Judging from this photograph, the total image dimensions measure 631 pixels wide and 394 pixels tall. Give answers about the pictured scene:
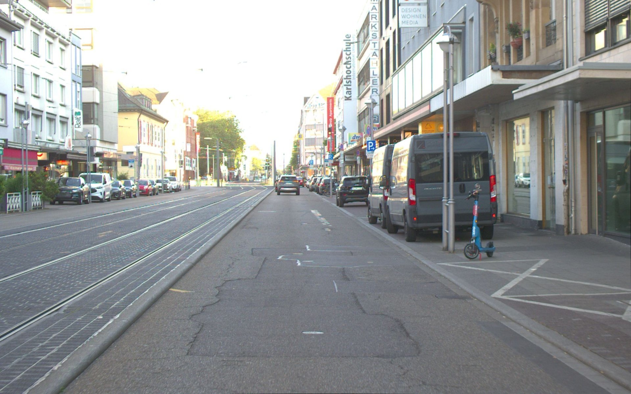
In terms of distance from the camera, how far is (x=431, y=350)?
10050 mm

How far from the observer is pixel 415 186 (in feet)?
85.3

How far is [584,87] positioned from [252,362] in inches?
570

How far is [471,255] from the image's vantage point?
2133 cm

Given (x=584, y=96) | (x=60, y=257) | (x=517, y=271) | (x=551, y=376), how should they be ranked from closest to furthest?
(x=551, y=376) → (x=517, y=271) → (x=60, y=257) → (x=584, y=96)

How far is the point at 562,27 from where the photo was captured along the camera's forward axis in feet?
95.3

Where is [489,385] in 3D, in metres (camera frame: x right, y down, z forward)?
(1.30, 1.41, 8.29)

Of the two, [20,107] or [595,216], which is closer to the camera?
[595,216]

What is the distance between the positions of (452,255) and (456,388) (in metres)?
13.5

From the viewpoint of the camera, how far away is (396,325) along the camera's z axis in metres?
11.7

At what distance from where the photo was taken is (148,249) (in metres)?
22.0

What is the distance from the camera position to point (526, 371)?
8.96 meters

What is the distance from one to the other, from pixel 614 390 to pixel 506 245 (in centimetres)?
1538

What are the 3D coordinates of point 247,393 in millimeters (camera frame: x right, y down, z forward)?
(-462, 1404, 7926)

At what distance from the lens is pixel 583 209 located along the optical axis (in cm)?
2586

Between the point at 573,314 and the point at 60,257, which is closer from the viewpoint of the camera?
the point at 573,314

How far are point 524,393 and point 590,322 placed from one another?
3.91 meters

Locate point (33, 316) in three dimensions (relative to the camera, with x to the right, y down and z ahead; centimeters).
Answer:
(-292, 127, 1173)

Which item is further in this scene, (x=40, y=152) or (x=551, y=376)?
(x=40, y=152)

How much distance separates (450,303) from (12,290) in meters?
5.53

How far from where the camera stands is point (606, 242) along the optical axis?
23.1 m

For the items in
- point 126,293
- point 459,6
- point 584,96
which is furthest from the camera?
point 459,6

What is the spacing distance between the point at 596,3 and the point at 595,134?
9.61 ft
